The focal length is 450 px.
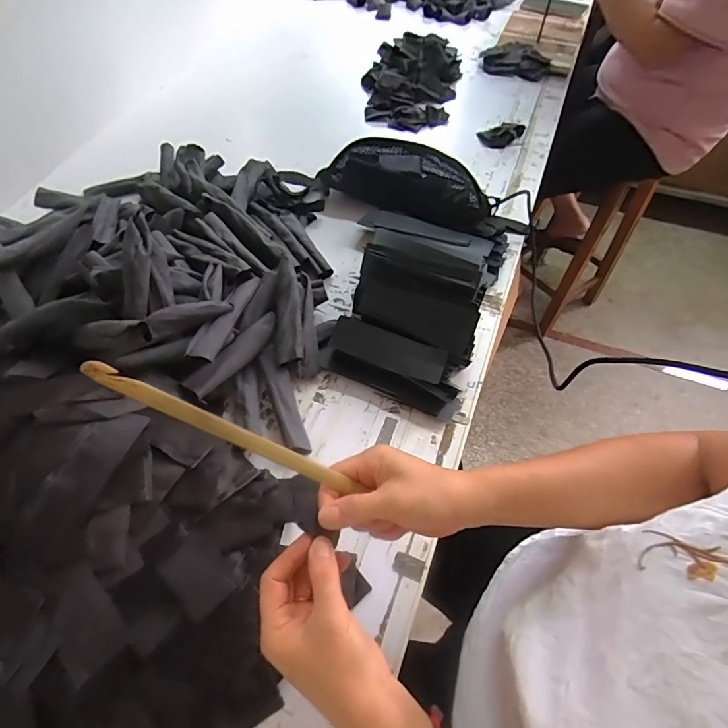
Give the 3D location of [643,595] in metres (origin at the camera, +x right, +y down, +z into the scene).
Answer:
(0.152, 0.126, 0.250)

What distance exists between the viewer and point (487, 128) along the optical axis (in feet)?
3.101

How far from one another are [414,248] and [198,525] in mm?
445

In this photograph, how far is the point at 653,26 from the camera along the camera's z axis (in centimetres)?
86.1

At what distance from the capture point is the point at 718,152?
5.210 ft

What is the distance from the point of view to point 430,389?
568mm

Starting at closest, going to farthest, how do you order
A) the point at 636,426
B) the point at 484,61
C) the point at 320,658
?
1. the point at 320,658
2. the point at 484,61
3. the point at 636,426

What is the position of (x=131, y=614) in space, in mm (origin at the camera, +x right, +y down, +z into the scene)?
(-217, 233, 403)

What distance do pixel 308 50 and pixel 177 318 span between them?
3.043 ft

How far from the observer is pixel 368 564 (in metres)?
0.481

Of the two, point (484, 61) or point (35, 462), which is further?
point (484, 61)

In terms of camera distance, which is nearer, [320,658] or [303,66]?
[320,658]

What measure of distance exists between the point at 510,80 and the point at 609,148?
275mm

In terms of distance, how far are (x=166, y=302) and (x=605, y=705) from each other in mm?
561

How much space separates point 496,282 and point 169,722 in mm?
665

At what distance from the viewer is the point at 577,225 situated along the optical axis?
5.047 feet

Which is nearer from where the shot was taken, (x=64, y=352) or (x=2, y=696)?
(x=2, y=696)

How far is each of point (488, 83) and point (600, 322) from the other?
102.4 centimetres

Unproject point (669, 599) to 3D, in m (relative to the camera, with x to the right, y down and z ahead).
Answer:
(0.158, 0.122, 0.239)

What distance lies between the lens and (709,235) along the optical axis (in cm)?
194.6

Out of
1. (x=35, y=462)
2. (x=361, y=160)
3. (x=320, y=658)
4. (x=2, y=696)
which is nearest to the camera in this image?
(x=320, y=658)

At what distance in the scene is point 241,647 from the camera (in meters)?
0.421

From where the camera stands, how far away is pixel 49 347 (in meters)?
0.539
